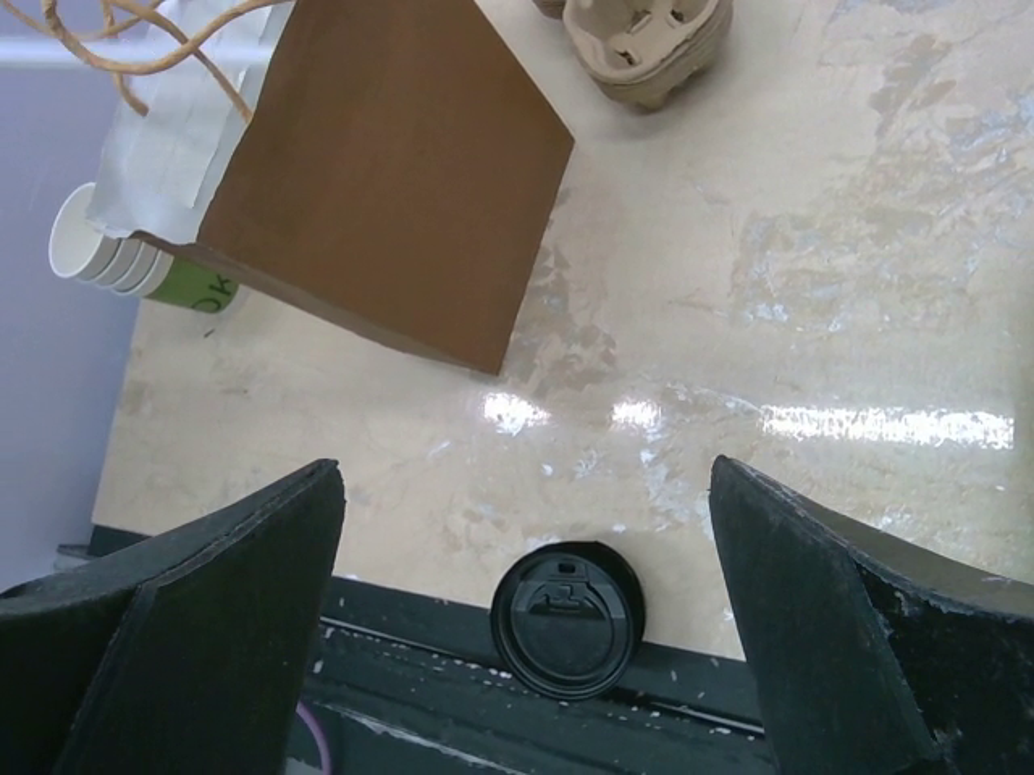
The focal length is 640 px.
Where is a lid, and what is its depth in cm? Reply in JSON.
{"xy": [569, 609], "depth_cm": 40.0}
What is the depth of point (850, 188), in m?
0.419
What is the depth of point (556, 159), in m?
0.509
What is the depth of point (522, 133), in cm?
46.1
